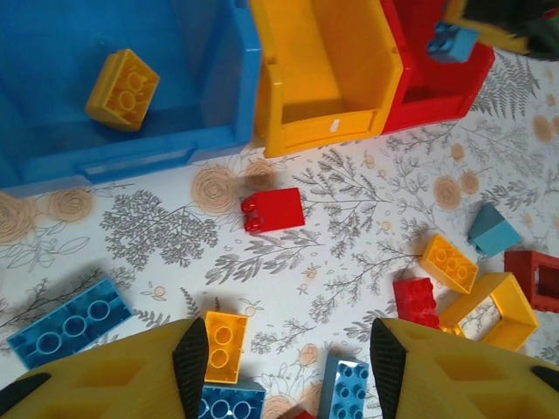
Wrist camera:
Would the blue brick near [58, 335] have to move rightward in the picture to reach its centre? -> yes
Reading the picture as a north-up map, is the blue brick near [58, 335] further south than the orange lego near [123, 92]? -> yes
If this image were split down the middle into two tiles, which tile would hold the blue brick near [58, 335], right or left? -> left
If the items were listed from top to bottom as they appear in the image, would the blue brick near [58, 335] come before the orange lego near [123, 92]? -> no
